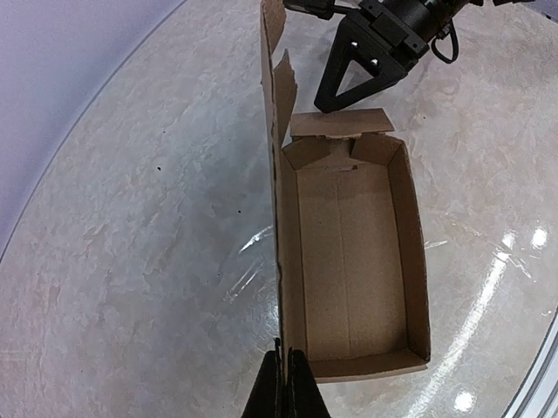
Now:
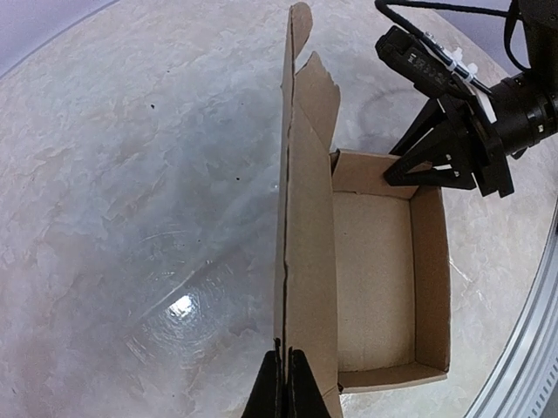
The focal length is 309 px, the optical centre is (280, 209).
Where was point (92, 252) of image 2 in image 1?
[142, 303]
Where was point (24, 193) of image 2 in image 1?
[83, 269]
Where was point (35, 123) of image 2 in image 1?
[76, 210]
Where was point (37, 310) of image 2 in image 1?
[112, 357]
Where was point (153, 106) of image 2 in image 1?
[159, 168]
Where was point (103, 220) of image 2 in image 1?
[144, 276]
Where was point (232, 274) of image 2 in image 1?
[250, 297]
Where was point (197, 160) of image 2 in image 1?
[203, 205]
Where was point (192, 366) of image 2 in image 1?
[233, 380]
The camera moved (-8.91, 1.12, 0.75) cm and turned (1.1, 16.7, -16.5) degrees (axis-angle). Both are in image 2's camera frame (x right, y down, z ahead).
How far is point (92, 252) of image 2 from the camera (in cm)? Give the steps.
Match in image 1: (142, 303)
Lens distortion: too large to triangulate
Depth by eye ≈ 23.6 cm
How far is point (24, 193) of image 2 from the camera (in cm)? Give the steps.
Match in image 1: (83, 269)
Lens distortion: too large to triangulate
Depth by eye ≈ 24.2 cm
